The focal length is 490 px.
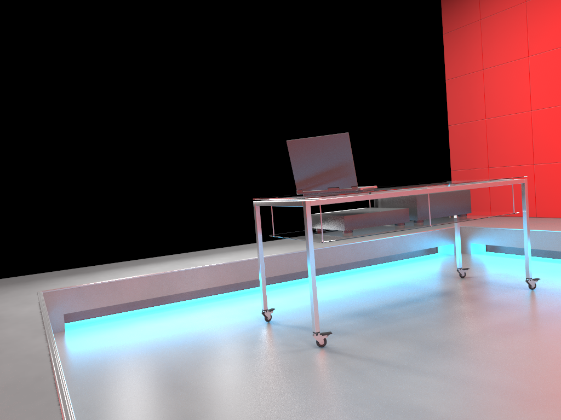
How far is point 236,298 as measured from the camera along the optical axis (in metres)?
3.32

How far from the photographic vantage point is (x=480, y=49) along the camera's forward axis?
494 centimetres

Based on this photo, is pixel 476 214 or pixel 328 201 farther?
pixel 476 214

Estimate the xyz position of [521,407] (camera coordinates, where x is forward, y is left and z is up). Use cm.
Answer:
(153, -76, -62)

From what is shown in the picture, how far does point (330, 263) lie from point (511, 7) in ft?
10.1

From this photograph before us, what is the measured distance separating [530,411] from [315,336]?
0.93 metres

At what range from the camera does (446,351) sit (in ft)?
6.73

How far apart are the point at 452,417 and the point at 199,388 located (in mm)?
921

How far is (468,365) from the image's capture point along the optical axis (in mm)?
1892

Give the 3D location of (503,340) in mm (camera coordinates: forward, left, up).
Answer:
(2130, -976, -573)

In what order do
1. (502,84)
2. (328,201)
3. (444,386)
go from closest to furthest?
(444,386)
(328,201)
(502,84)

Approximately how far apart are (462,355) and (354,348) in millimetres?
450

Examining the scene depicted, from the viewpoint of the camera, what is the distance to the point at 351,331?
242 cm

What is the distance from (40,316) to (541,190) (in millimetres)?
4254

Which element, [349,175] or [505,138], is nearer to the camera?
[349,175]

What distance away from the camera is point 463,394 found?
165 cm

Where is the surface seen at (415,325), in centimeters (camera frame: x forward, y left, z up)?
(243, -67, -58)

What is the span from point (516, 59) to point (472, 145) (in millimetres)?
939

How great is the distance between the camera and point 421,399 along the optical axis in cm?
164

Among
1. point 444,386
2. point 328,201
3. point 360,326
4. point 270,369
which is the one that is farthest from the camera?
point 360,326

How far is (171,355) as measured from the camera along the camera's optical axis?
227cm

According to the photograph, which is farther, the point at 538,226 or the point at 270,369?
the point at 538,226

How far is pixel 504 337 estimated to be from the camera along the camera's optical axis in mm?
2161
